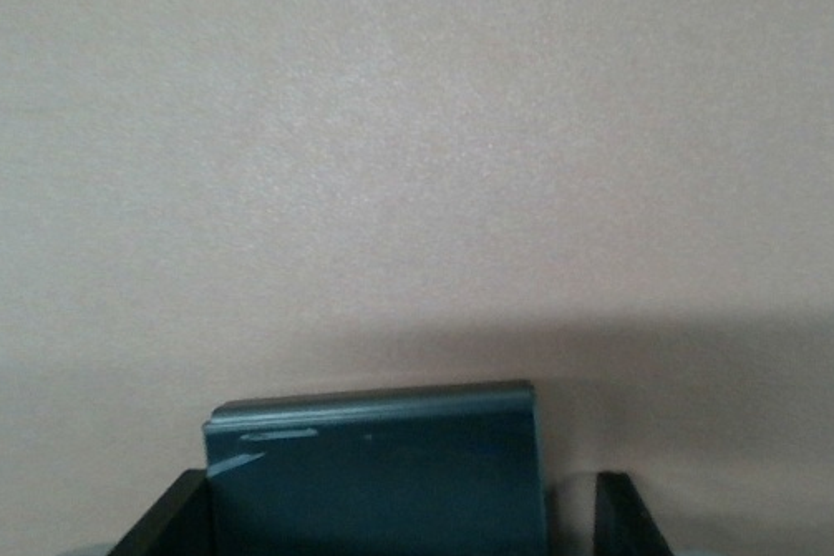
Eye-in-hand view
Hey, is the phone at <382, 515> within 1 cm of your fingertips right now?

No.

